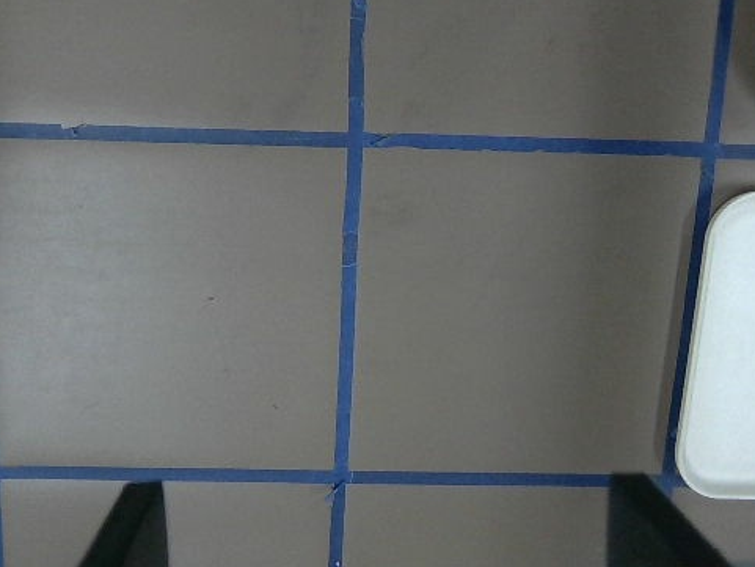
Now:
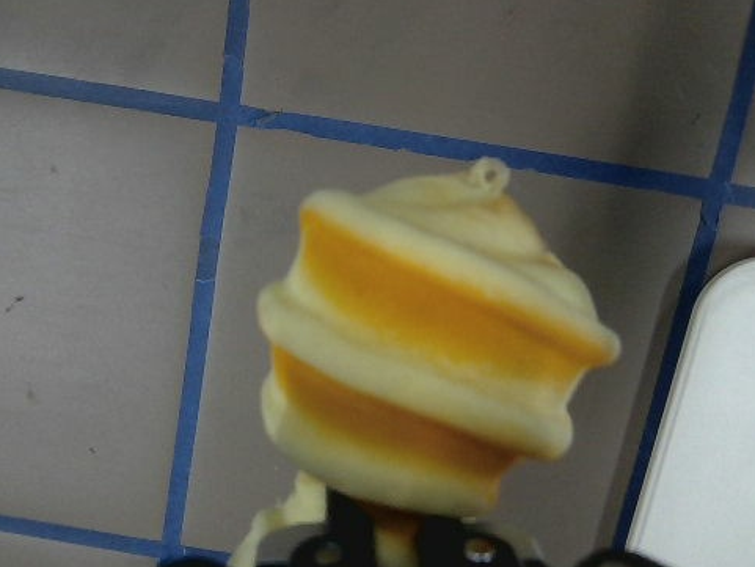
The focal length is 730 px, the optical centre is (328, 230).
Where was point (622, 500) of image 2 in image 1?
[672, 387]
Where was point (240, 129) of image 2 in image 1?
[365, 150]
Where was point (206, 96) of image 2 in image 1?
[338, 129]
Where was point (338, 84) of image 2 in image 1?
[433, 108]
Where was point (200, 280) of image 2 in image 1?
[345, 265]
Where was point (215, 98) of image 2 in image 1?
[345, 129]
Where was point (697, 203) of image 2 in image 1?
[697, 160]
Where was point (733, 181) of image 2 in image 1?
[721, 142]
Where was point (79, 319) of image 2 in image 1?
[257, 307]
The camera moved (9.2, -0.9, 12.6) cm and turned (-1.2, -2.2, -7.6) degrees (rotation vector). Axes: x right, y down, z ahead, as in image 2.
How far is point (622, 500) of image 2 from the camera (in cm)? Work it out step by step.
In image 1: (672, 387)
Lens distortion: small
Without the rotation = (672, 387) rotated by (1.2, 2.2, 7.6) degrees = (682, 420)
Disparity in y = 420 - 500 = -80 px
Pixels from centre = 420 - 230 = 190 px
Depth = (focal length * move down - pixels from centre * move ahead) / disparity = (730 * (-0.9) - 190 * 12.6) / (-80) = (-657 - 2394) / (-80) = -3051 / (-80) = 38.1 cm
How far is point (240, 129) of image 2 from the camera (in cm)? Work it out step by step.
In image 1: (365, 150)
Lens distortion: small
Without the rotation = (365, 150) rotated by (1.2, 2.2, 7.6) degrees = (405, 142)
Disparity in x = 405 - 240 = 165 px
Pixels from centre = 405 - 328 = 77 px
Depth = (focal length * move right - pixels from centre * move ahead) / disparity = (730 * 9.2 - 77 * 12.6) / 165 = (6716 - 970.2) / 165 = 5745.8 / 165 = 34.8 cm
